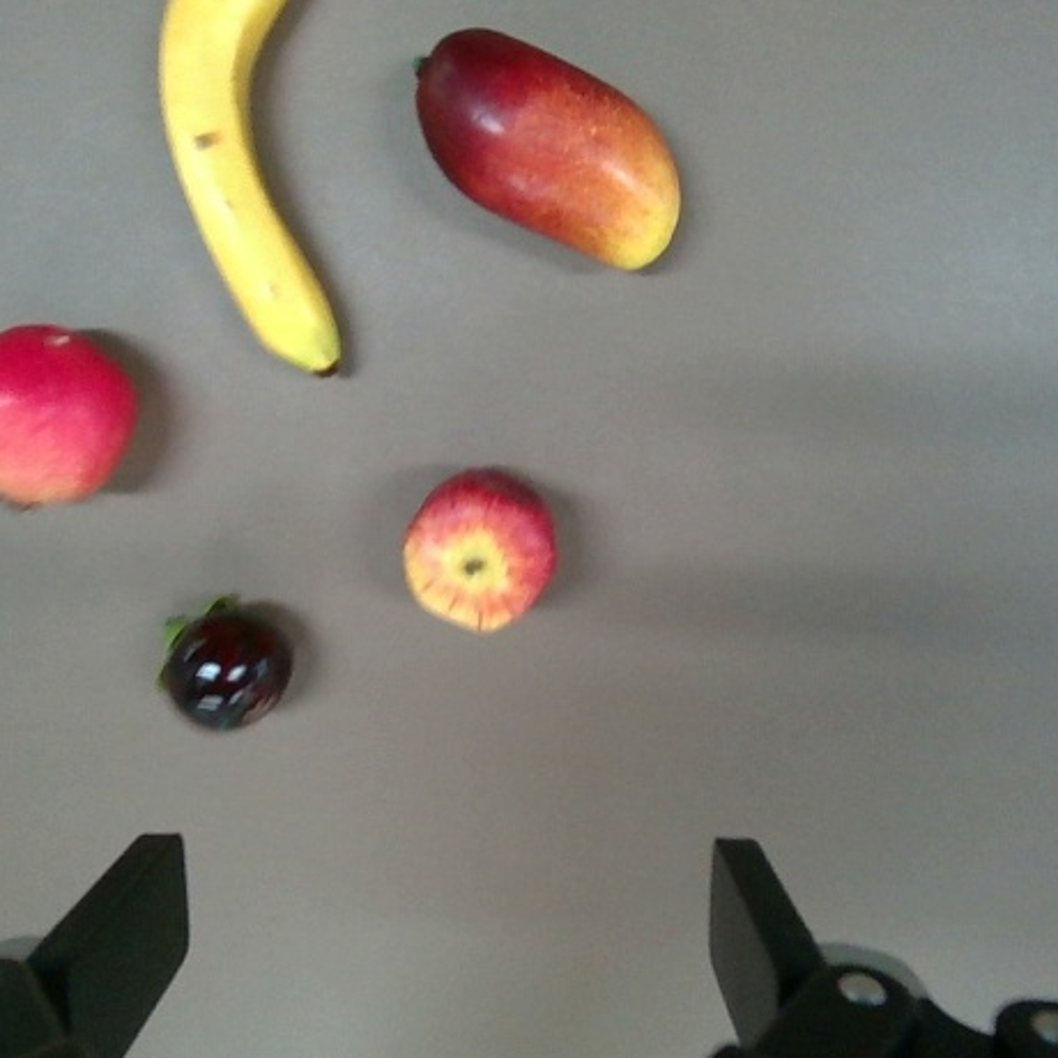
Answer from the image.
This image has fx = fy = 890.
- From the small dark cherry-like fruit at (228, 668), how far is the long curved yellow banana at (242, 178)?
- 8.6 inches.
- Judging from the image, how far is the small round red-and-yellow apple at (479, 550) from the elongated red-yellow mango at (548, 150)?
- 6.4 inches.
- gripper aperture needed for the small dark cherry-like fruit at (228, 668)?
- 2.3 inches.
